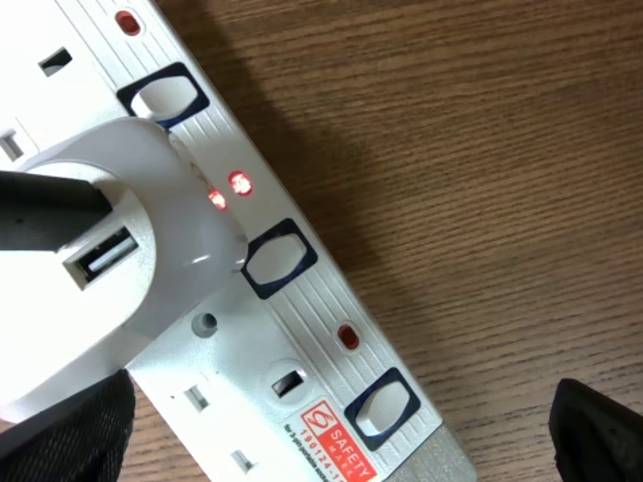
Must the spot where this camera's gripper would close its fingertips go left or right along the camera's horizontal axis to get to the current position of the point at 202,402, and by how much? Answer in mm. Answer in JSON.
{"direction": "left", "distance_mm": 38}

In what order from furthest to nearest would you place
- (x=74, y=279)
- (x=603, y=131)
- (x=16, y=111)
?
(x=603, y=131) → (x=16, y=111) → (x=74, y=279)

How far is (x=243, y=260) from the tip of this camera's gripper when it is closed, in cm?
3.9

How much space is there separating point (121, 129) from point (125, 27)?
0.048 m

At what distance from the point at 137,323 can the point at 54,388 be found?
0.022 metres

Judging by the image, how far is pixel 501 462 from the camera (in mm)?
149

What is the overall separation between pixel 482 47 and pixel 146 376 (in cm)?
14.6

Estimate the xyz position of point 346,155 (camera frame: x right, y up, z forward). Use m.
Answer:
(0.008, 0.028, 0.144)

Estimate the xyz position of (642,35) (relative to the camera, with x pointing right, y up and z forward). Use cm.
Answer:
(10.9, 7.0, 14.0)

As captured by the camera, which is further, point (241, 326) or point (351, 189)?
point (351, 189)

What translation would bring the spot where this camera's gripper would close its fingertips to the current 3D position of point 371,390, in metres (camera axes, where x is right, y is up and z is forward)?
(0.010, -0.009, 0.032)

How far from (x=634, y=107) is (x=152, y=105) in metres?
0.155

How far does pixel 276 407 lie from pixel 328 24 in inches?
4.75

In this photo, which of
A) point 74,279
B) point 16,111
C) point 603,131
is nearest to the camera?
point 74,279

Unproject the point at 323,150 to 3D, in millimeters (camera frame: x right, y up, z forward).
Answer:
(1, 30, 144)

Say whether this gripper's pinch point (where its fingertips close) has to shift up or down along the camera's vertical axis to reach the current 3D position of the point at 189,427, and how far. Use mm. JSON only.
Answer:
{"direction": "down", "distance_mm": 19}

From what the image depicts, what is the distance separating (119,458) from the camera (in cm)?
9.3

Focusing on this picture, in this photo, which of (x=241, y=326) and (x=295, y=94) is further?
(x=295, y=94)

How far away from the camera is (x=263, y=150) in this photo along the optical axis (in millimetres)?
145

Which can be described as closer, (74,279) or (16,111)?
(74,279)

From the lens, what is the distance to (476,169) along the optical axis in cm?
14.4

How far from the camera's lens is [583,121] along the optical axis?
14.2 centimetres

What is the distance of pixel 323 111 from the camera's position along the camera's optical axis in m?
0.144

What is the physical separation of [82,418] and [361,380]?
0.238 feet

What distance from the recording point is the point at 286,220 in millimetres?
127

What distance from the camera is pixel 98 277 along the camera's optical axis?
0.289 feet

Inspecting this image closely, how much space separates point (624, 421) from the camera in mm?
70
